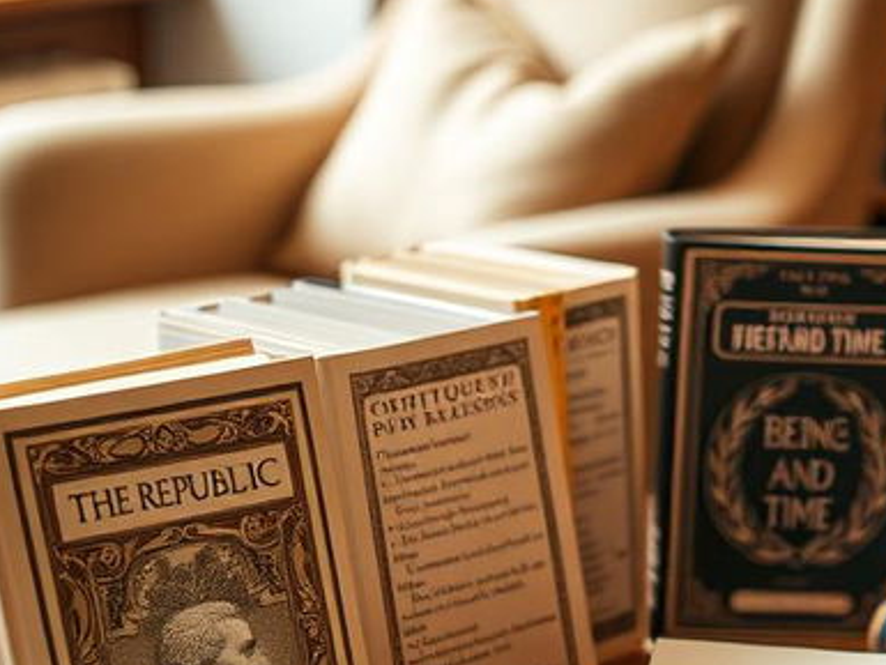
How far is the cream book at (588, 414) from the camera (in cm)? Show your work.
Endpoints: (361, 257), (634, 649)
Real span ≈ 24.9 cm
Span in pixels = sqrt((634 - 361)^2 + (649 - 257)^2) = 478 px
Focal length ≈ 2420 px
Distance from the camera = focal length * real span / span in pixels = 2420 * 24.9 / 478 = 126.1 cm
